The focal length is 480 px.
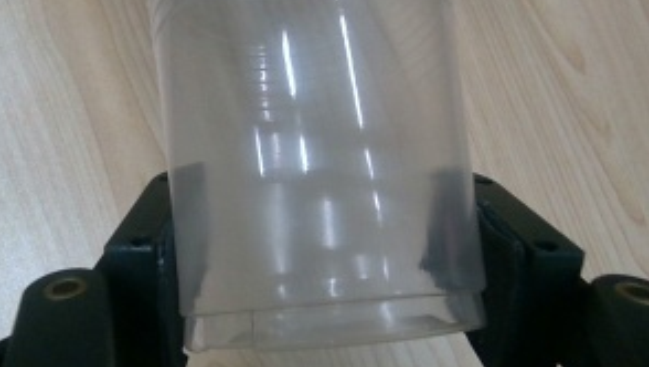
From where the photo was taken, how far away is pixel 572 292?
0.076 meters

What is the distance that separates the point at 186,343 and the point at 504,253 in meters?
0.053

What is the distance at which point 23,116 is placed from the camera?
0.568 ft

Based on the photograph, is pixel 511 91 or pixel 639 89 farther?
pixel 639 89

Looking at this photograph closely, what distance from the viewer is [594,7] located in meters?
0.266

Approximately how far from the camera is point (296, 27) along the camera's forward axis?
0.075 metres

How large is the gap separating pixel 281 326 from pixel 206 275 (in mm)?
14

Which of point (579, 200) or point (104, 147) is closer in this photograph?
point (104, 147)

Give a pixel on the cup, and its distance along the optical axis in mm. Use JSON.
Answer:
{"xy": [301, 82], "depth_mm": 75}

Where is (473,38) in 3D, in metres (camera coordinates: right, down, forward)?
(0.071, -0.070, 0.241)

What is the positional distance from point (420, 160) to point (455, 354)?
0.172 metres

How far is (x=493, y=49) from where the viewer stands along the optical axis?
24.4cm

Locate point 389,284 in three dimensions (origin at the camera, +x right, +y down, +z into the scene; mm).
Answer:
(10, 15, 75)

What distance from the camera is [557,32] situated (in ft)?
0.843

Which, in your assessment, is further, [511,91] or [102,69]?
[511,91]

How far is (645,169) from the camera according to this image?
268 millimetres

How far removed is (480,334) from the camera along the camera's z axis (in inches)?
3.45

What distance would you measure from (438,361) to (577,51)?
171 mm
